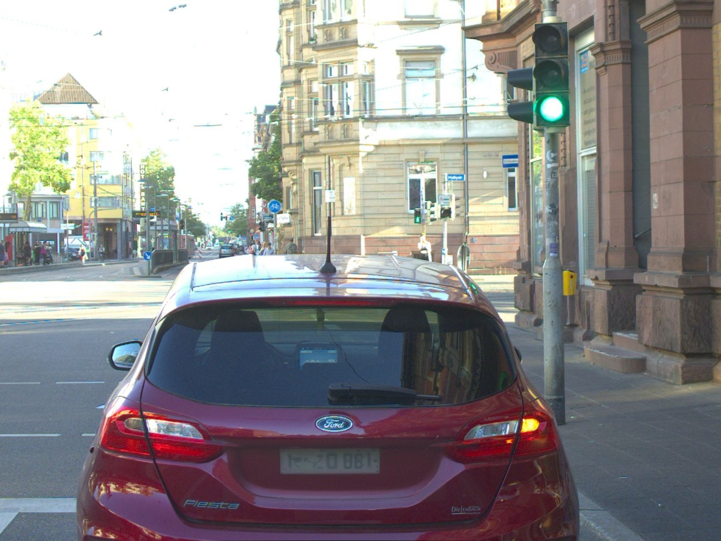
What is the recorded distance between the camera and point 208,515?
15.3 ft

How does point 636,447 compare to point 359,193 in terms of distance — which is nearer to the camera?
point 636,447

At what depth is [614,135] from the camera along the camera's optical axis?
1767 centimetres

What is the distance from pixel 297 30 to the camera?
79.6 metres

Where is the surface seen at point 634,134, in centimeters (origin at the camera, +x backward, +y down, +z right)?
(-1714, -149, 303)

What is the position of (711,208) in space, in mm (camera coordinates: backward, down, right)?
(-14366, -568, 3249)

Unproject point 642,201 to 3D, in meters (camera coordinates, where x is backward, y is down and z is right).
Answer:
(-17.18, -0.76, 3.13)

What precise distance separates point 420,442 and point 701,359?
10.1 m

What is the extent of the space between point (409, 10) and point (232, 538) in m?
58.9

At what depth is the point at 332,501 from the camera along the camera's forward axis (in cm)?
464

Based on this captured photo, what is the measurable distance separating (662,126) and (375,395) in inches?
441

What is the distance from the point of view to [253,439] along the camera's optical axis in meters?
4.62

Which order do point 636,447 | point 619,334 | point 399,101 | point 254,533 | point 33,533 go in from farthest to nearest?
point 399,101 → point 619,334 → point 636,447 → point 33,533 → point 254,533

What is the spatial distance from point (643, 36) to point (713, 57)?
9.27 feet

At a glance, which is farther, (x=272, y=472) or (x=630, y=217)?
(x=630, y=217)

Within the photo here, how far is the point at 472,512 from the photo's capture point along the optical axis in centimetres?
469

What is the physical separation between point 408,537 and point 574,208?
15412 mm

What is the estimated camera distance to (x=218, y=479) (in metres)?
4.64

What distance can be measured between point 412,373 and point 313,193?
72707mm

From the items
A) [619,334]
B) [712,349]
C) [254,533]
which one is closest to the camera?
[254,533]

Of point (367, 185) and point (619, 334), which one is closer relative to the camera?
point (619, 334)

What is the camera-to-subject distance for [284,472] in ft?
15.4

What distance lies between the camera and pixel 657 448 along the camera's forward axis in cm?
1084
